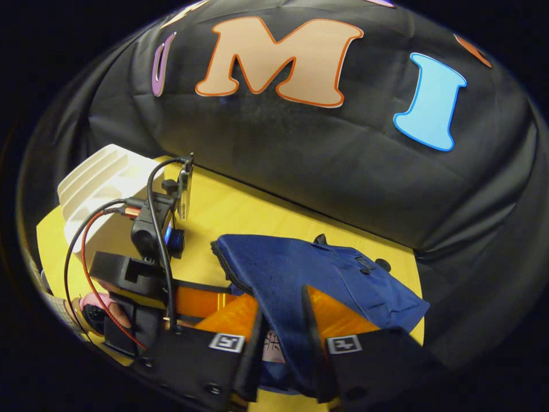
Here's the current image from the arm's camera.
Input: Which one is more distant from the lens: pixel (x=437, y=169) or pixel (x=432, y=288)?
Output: Pixel (x=432, y=288)
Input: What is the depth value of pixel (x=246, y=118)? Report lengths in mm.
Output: 414 millimetres
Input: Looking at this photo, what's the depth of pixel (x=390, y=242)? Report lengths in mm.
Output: 488 millimetres
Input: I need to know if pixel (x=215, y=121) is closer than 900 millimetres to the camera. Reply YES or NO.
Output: YES
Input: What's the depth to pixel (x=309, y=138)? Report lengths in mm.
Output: 396 millimetres
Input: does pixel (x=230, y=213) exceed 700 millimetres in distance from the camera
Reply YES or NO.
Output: NO
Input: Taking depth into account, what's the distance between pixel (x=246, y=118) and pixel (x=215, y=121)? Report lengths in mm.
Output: 99 millimetres
